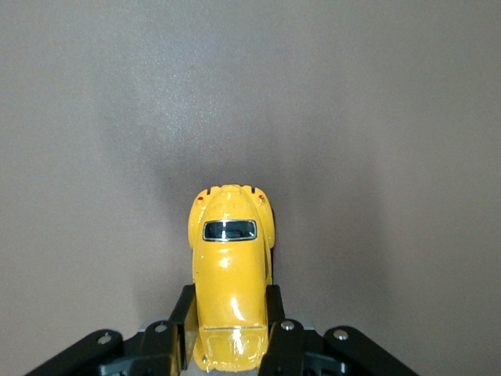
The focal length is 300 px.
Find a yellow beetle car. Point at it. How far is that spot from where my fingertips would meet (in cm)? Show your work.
Where the fingertips would meet: at (232, 299), depth ≈ 16.4 cm
Yellow beetle car: at (230, 222), depth ≈ 14.7 cm
Ahead = object depth - fingertip depth = 14.7 - 16.4 = -1.7 cm
Right of the fingertips ≈ 0.0 cm
Down from the fingertips ≈ -4.4 cm
Straight-line distance = sqrt(ahead^2 + right^2 + down^2) = sqrt((-1.7)^2 + 0.0^2 + (-4.4)^2) = 4.7 cm
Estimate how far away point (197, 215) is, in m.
0.15
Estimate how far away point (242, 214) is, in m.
0.15
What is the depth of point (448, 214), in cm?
19.2
